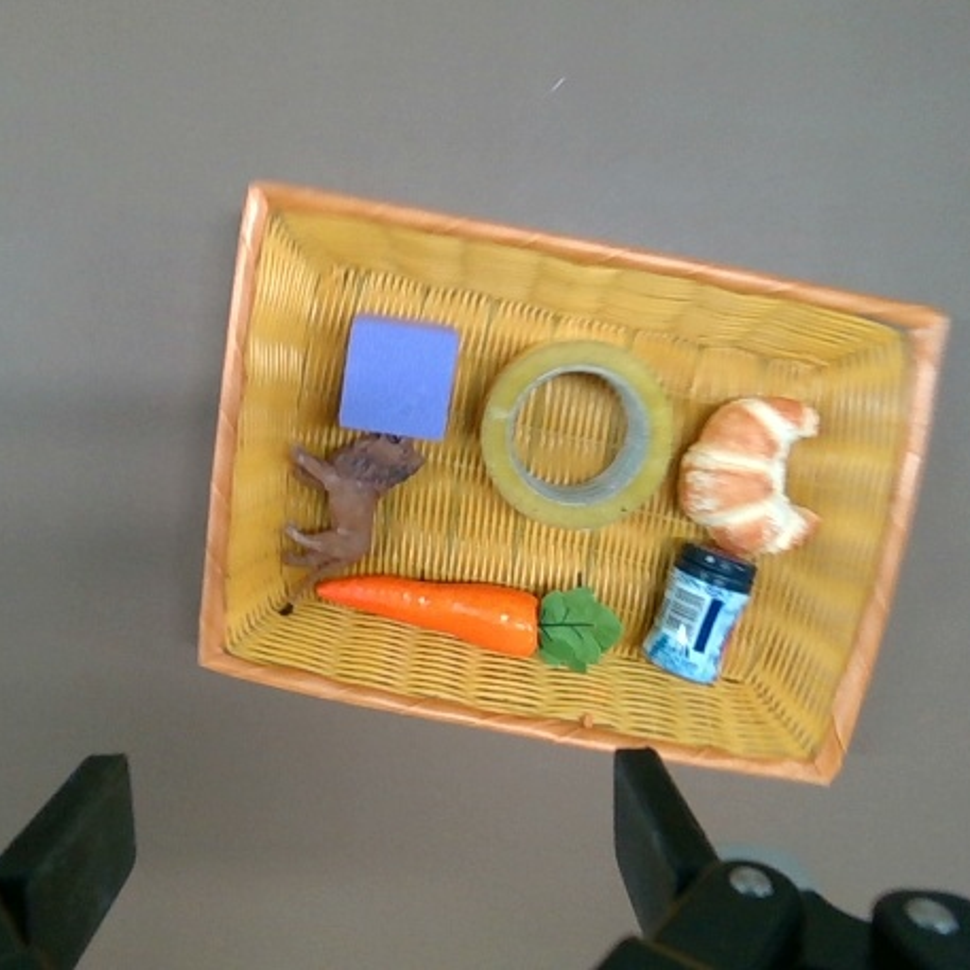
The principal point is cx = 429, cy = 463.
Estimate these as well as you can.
[request] quick one: x, y, z of the tape from the camera in centimetres? axes x right, y down, z forward.
[reply] [9.5, 2.4, 48.2]
